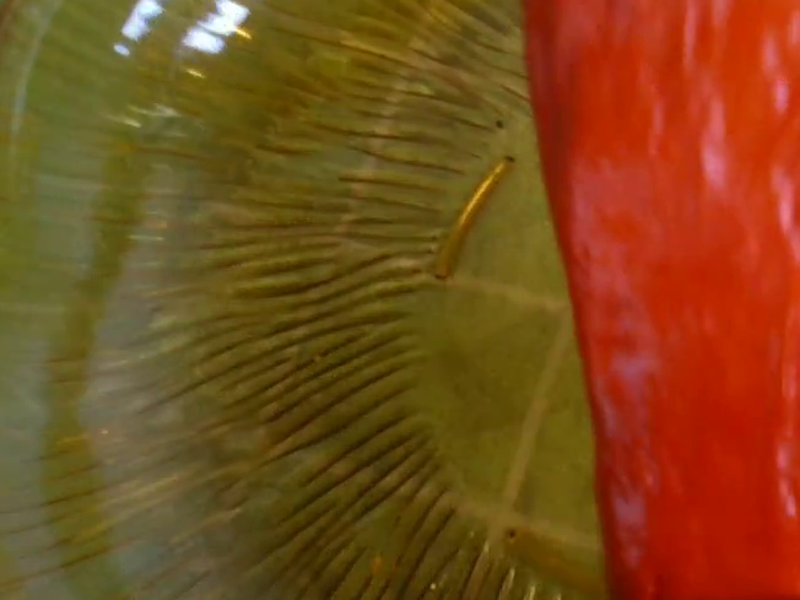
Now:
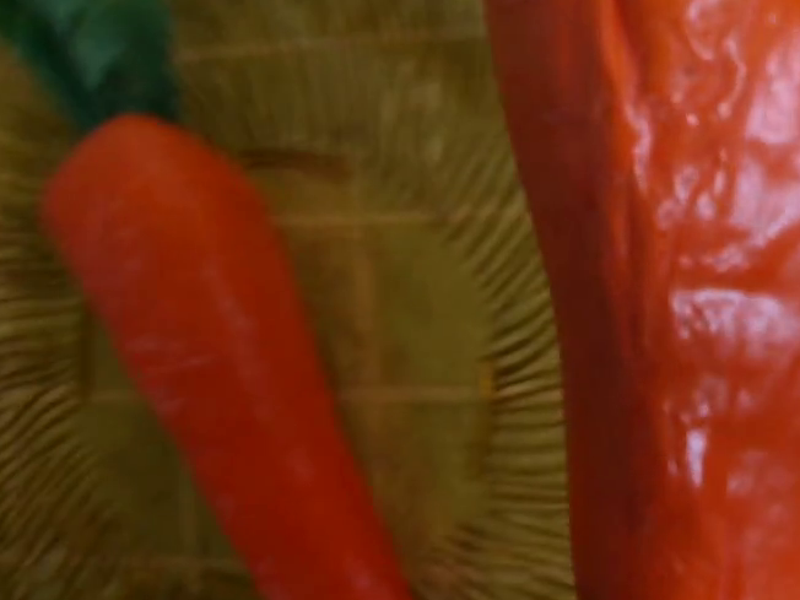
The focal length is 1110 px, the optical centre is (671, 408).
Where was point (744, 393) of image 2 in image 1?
moved
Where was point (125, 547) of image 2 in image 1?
[420, 471]
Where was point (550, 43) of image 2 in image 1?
moved
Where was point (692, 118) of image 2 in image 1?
out of view
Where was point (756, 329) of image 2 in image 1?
moved
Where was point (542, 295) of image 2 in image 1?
out of view
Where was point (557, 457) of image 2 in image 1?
out of view
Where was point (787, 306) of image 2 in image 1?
moved
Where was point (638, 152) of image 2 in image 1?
moved
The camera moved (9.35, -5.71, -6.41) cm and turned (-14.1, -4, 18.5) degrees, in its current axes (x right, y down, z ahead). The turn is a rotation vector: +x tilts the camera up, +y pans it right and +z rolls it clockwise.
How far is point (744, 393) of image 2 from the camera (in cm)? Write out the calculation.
In image 1: it moved, so can't triangulate
Depth ≈ 9.5 cm
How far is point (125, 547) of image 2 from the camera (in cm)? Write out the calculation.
In image 1: (420, 471)
Lens distortion: small
Corrected for the turn = (420, 471) rotated by (14.1, 4, -18.5) degrees = (487, 265)
Disparity in x = 487 - 125 = 362 px
Pixels from centre = 487 - 671 = -184 px
Depth = (focal length × move right - pixels from centre × move ahead) / disparity = (1110 × 9.35 - (-184) × (-6.41)) / 362 = (10378.5 - 1179.44) / 362 = 9199.06 / 362 = 25.4 cm
